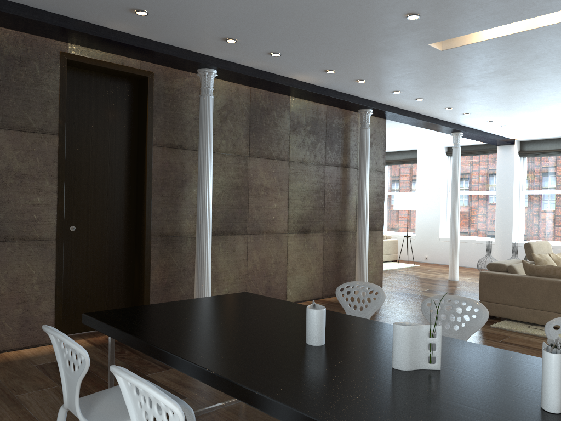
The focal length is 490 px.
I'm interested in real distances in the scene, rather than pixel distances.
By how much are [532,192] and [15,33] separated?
1054 centimetres

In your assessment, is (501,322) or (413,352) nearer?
(413,352)

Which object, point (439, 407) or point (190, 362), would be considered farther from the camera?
point (190, 362)

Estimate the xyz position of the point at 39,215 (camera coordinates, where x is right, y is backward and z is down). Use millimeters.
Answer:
(-2257, -4553, 49)

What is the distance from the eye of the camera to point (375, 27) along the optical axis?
4381 millimetres

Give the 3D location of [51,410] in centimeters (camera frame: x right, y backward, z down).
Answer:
(-150, -317, 131)

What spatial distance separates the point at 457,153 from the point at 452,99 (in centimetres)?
259

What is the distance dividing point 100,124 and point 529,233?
9713mm

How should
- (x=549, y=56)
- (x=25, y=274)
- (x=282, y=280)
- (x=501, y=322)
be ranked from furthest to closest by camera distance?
1. (x=282, y=280)
2. (x=501, y=322)
3. (x=549, y=56)
4. (x=25, y=274)

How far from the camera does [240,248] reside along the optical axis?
20.3 feet

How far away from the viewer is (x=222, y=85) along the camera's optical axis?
596 centimetres

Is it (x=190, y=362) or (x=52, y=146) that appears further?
(x=52, y=146)

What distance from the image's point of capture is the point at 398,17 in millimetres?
4133

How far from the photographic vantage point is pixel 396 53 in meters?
5.09

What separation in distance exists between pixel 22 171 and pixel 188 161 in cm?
178

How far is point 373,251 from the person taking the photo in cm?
814

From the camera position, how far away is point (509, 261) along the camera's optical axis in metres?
6.48

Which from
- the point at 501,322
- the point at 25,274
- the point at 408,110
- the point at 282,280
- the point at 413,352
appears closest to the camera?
the point at 413,352

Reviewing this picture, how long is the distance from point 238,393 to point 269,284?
190 inches

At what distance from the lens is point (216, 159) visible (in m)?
5.92

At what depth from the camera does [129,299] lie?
543cm

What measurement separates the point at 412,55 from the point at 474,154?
25.0 feet

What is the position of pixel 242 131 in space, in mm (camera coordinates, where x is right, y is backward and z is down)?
(-485, -6186, -1001)
